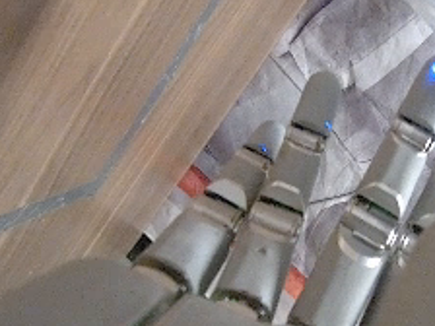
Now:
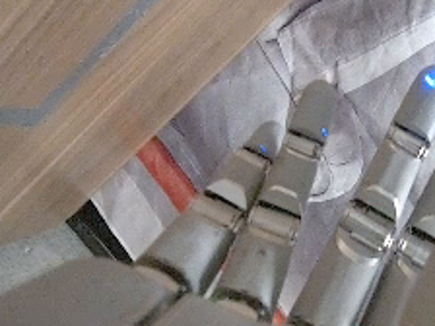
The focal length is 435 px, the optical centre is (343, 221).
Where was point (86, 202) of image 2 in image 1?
[141, 236]
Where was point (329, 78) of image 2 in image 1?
[345, 79]
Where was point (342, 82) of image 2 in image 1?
[359, 81]
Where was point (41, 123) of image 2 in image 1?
[99, 189]
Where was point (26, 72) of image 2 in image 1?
[84, 157]
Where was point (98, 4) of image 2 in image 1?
[135, 84]
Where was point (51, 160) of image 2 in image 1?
[110, 214]
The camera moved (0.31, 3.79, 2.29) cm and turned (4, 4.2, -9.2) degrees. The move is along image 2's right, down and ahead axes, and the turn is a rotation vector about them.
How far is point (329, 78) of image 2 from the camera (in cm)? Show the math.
Same point in image 1: (345, 79)
Lens distortion: small, but non-square pixels can throw off triangulation
Estimated depth ≈ 57.5 cm
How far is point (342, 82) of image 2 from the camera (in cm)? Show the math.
Same point in image 1: (359, 81)
Lens distortion: small, but non-square pixels can throw off triangulation
Estimated depth ≈ 57.5 cm
